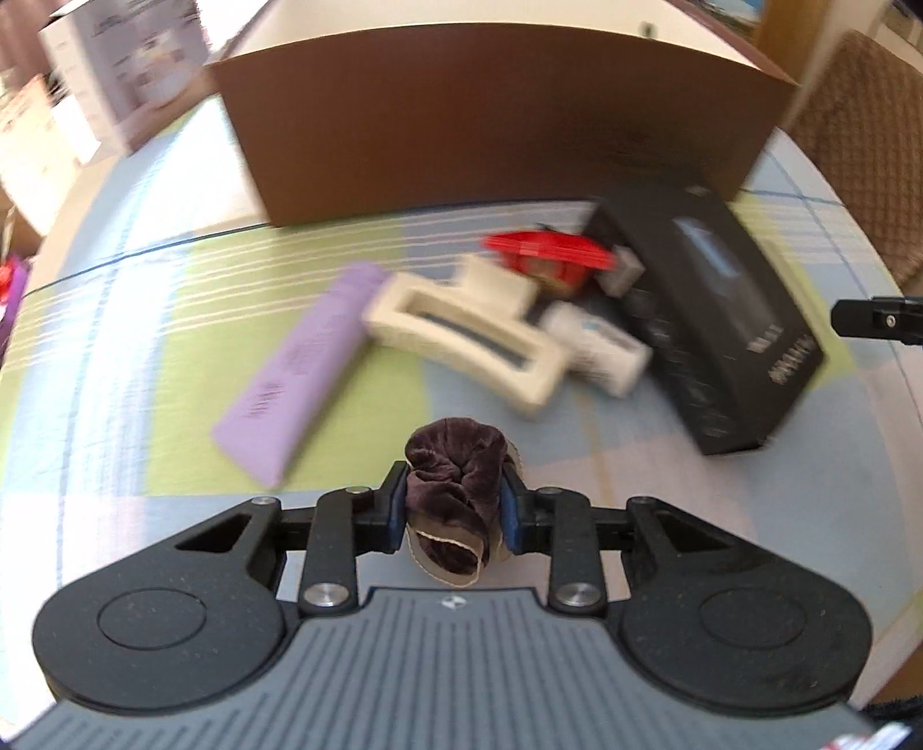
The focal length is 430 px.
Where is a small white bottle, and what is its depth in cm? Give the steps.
Location: (600, 347)
Edge pixels: (541, 316), (640, 377)
Apparent size = √((640 - 541)² + (377 - 316)²) = 116 px
Actual size ≈ 5.2 cm
Depth = focal length · actual size / apparent size = 430 · 5.2 / 116 = 19.3 cm
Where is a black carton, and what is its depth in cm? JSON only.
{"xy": [716, 323], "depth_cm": 15.5}
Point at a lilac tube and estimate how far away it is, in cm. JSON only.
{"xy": [300, 370], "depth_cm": 18.1}
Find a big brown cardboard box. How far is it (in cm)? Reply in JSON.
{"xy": [491, 116], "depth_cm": 19.4}
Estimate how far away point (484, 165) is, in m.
0.226
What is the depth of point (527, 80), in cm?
17.5
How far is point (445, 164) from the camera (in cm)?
22.2
